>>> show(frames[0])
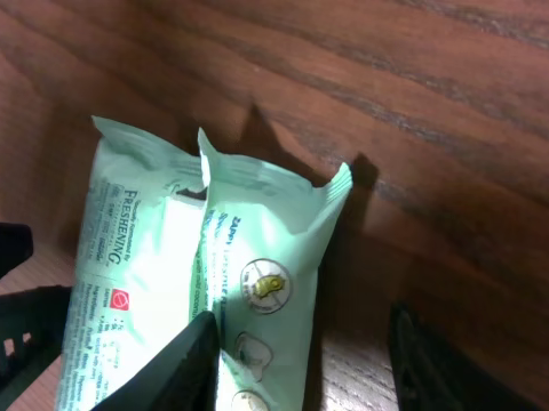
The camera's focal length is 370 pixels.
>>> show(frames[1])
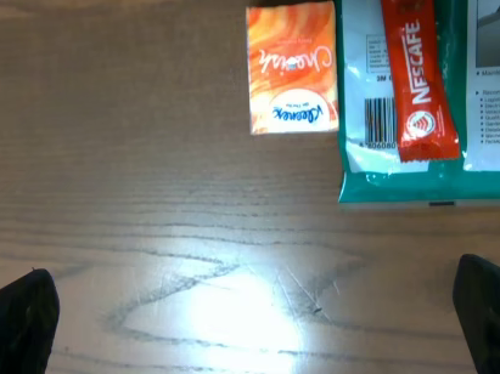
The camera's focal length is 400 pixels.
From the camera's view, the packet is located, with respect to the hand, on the right.
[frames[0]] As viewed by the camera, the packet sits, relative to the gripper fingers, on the left.
